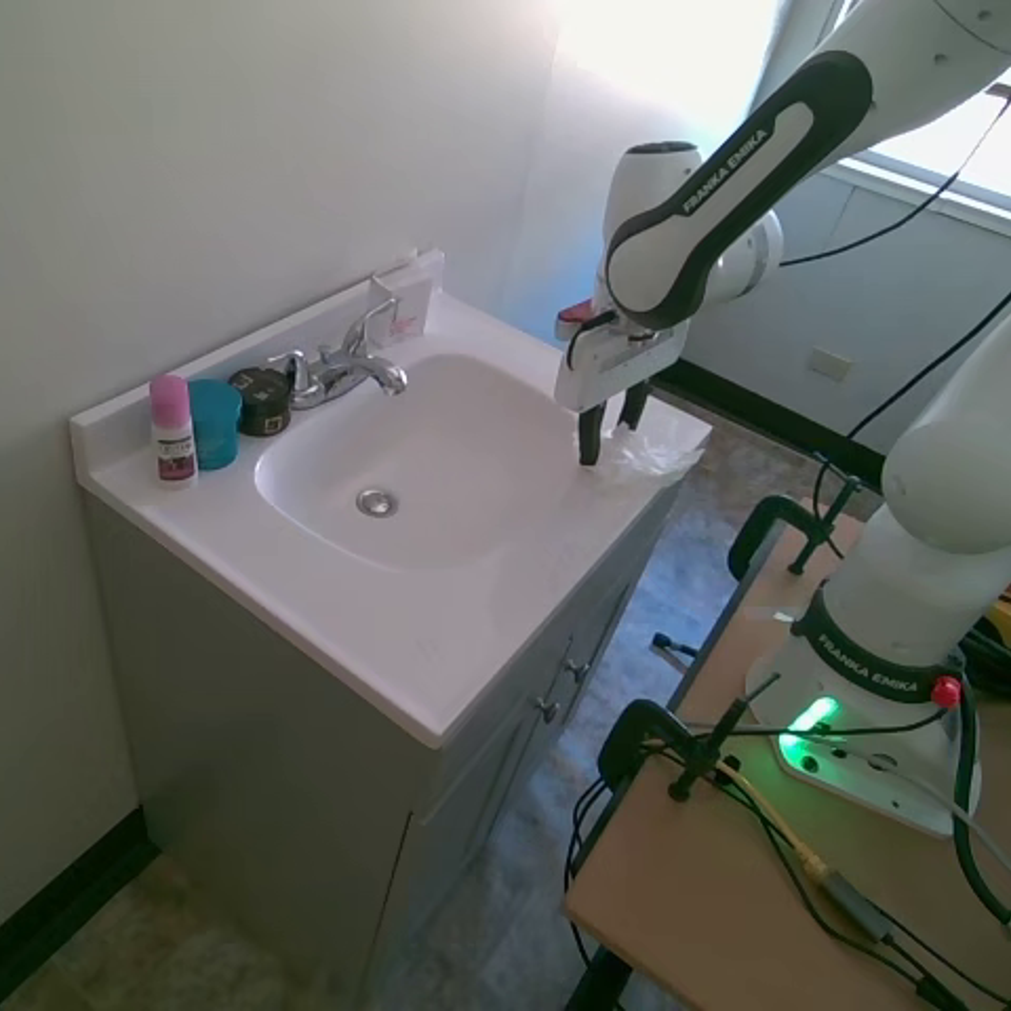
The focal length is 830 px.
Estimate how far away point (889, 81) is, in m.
0.572
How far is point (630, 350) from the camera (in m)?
0.902
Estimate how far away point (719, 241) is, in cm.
66.8
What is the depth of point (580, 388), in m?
0.862
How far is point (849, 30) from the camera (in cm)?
58.4
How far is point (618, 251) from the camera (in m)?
0.730
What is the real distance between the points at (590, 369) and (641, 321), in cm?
11.4
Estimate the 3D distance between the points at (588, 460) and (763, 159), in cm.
40.6
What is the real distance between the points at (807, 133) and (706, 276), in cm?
13.0
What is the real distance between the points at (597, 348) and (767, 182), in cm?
25.0
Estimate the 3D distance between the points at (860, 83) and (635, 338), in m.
0.335
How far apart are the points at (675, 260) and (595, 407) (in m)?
0.240
